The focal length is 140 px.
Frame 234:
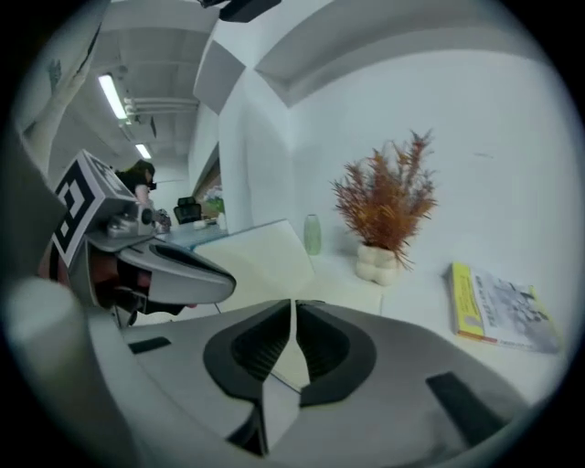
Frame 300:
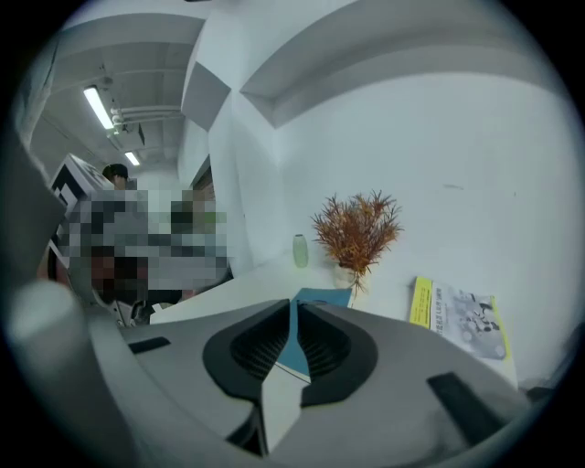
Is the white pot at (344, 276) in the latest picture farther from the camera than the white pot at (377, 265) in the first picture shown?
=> yes
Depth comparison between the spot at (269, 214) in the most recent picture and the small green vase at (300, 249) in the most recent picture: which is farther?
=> the spot at (269, 214) in the most recent picture
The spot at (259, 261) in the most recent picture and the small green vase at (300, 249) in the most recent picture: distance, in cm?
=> 19.0 cm
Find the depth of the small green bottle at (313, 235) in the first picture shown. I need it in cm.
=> 40.5 cm
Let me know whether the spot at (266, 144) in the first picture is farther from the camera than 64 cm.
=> no
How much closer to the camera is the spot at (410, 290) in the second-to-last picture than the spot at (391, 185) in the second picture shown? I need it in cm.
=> 7.6 cm
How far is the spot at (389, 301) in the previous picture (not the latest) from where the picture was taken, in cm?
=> 20.7 cm
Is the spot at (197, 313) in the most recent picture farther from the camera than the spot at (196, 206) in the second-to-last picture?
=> no
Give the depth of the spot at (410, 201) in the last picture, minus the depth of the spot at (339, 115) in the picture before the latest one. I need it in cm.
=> -5.4 cm
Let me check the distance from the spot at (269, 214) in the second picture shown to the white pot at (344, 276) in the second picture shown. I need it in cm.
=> 36.9 cm
